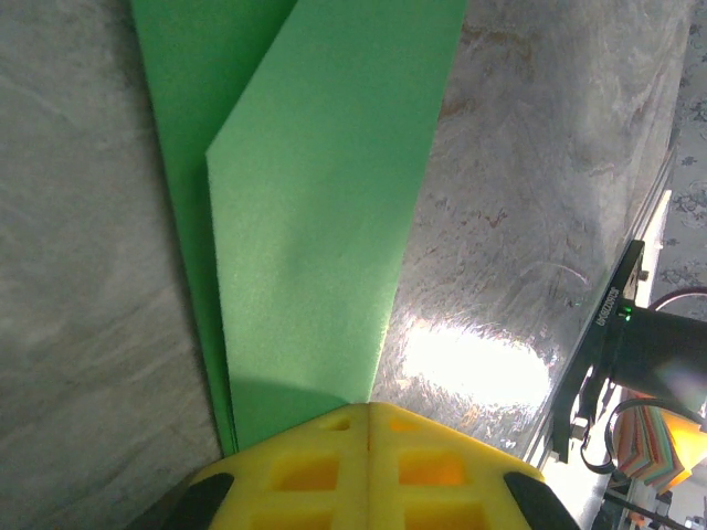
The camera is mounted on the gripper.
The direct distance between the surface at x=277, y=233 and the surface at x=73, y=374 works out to 0.03 meters.
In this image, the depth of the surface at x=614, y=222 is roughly 0.30 meters.
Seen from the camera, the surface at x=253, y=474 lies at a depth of 0.06 meters.
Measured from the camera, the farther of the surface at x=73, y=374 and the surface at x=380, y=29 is the surface at x=380, y=29.
